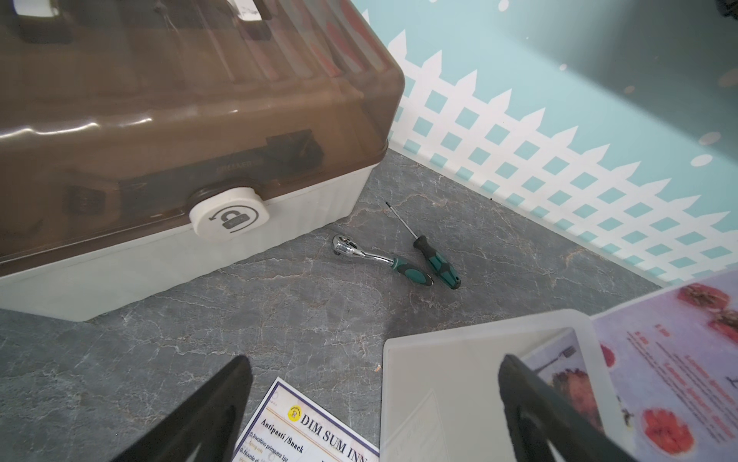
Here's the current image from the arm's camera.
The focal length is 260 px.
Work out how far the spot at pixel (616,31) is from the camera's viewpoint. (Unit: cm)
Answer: approximately 31.6 centimetres
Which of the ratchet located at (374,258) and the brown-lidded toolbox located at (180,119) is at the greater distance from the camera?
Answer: the ratchet
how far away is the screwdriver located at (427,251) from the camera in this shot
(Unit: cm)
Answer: approximately 38.3 centimetres
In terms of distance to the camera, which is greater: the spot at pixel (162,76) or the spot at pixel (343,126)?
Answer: the spot at pixel (343,126)
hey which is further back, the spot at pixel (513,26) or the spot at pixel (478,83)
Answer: the spot at pixel (478,83)
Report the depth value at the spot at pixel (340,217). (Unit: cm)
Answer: approximately 37.1 centimetres
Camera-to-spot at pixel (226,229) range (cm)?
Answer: approximately 19.9 centimetres
